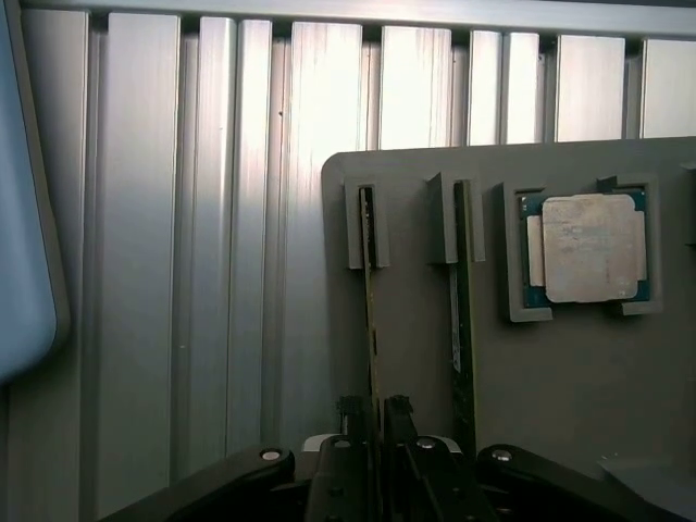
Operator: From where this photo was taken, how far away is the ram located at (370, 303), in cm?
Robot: 16.4 cm
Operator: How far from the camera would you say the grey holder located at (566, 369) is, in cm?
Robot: 18.5 cm
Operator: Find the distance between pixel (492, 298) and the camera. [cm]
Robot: 18.3 cm
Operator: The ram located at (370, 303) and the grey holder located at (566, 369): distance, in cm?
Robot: 9.4 cm
